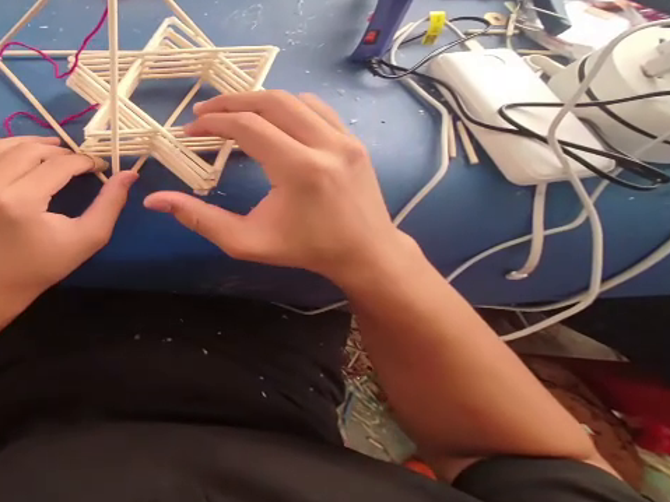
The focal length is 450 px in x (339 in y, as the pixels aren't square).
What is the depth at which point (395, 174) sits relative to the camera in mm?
374

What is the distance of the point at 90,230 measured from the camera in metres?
0.242

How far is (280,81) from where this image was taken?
0.363 m

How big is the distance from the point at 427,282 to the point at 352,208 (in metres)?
0.087

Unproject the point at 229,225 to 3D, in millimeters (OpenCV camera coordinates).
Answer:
(-50, -14, 240)

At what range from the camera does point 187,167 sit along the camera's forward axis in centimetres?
26.9

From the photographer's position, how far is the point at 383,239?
0.929 feet

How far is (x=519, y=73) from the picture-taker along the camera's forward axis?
1.381 ft

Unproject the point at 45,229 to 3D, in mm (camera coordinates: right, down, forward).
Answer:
(-150, -8, 217)

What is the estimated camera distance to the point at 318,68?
38.2cm

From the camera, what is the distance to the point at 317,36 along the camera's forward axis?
394 millimetres

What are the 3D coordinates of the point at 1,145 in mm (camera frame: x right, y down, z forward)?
(-188, -76, 214)

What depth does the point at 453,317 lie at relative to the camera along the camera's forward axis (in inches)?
13.05

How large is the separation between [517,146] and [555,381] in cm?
93.8
